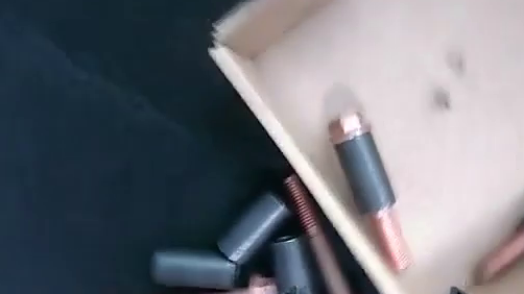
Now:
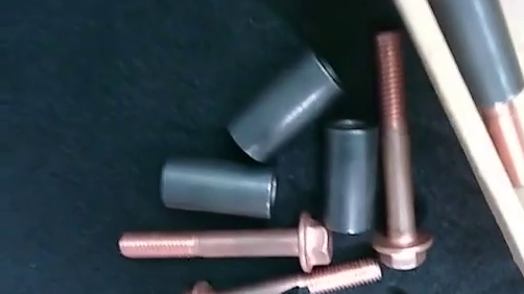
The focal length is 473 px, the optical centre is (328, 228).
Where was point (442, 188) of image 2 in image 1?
[353, 268]
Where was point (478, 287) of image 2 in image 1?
out of view
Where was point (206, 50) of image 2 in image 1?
[190, 175]
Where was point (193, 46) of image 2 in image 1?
[181, 173]
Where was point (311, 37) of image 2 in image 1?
[260, 167]
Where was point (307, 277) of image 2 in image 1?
out of view
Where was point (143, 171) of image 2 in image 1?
[137, 258]
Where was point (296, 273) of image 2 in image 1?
out of view
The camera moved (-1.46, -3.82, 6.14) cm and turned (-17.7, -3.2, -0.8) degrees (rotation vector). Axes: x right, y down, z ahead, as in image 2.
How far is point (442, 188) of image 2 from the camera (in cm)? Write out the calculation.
In image 1: (353, 268)
Lens distortion: small
Corrected for the turn = (353, 268) rotated by (17.7, 3.2, 0.8) degrees = (381, 120)
Shift in y = 120 − 188 = -68 px
Pixels from centre = 120 − 228 = -108 px
Depth = (focal length × move down − pixels from centre × move ahead) ÷ shift = (473 × (-3.82) − (-108) × 6.14) ÷ (-68) = (-1806.86 − (-663.12)) ÷ (-68) = -1143.74 ÷ (-68) = 16.8 cm
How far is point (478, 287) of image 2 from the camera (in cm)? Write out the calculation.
In image 1: out of view, so can't triangulate
Depth by eye ≈ 18.8 cm
